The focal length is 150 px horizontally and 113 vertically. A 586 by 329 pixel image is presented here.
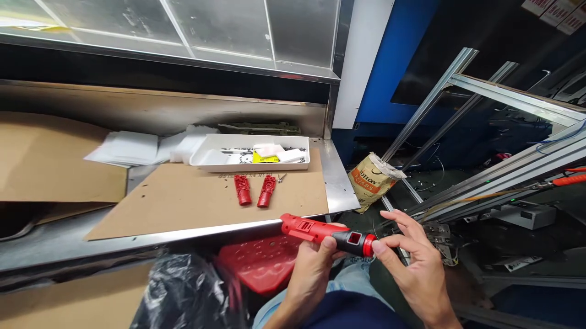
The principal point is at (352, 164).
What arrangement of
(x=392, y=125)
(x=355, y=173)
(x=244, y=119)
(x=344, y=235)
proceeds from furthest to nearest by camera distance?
(x=355, y=173), (x=392, y=125), (x=244, y=119), (x=344, y=235)

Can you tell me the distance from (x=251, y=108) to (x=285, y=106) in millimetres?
137

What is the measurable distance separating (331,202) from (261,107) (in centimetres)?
59.8

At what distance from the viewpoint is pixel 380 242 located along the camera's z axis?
17.9 centimetres

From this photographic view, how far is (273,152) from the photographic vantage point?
2.088 ft

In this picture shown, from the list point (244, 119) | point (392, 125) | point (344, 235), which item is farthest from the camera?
point (392, 125)

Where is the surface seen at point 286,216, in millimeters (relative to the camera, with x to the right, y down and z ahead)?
(-113, 119, 255)

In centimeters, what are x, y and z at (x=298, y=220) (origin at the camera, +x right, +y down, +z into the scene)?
(-8.8, 12.2, 24.2)

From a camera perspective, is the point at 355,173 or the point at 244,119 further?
the point at 355,173

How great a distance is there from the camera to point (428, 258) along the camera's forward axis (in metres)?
0.165

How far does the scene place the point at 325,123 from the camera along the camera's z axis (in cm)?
77.5

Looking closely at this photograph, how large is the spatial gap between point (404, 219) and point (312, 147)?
2.170 feet

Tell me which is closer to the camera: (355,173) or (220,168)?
(220,168)

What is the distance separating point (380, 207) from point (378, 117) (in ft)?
3.301

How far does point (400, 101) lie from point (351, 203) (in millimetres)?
787

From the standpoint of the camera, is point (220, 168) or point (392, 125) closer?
point (220, 168)

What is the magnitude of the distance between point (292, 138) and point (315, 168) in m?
0.223

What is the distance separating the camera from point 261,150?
2.031 ft

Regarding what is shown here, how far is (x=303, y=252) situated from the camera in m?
0.209

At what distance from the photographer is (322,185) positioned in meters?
0.596

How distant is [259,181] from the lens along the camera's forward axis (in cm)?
55.0

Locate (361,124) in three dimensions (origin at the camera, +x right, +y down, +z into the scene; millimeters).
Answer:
(57, -333, 958)

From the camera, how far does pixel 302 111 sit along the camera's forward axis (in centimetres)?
68.7
